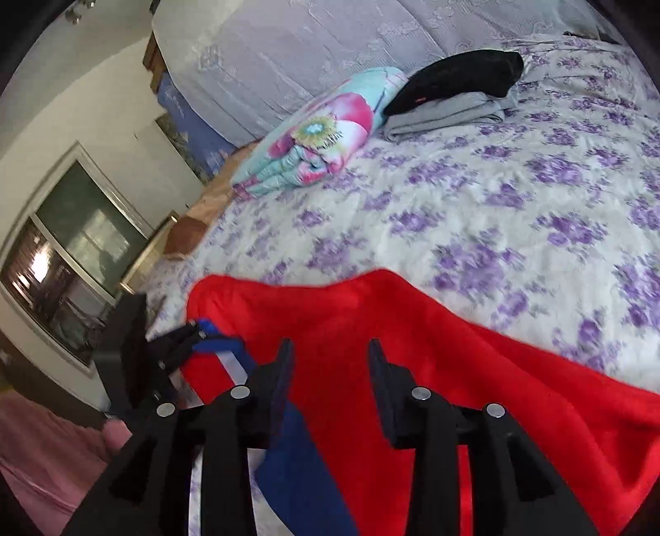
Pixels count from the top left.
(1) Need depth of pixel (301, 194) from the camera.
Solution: Looks like 44.5 centimeters.
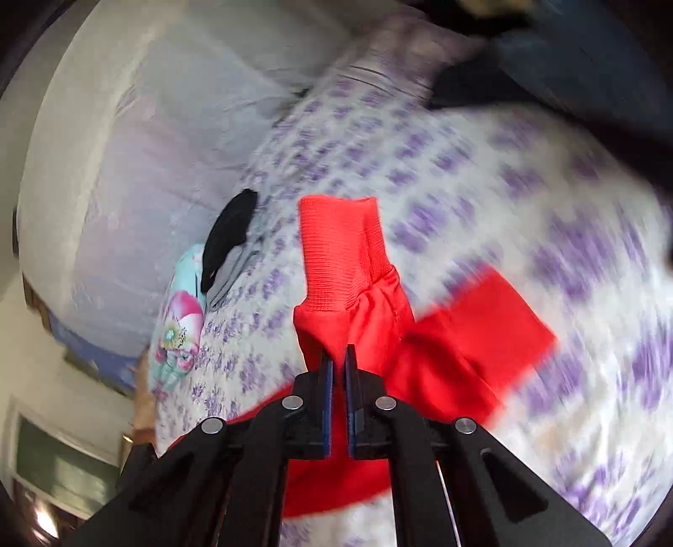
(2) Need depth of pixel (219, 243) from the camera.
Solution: Looks like 59.1 centimeters.
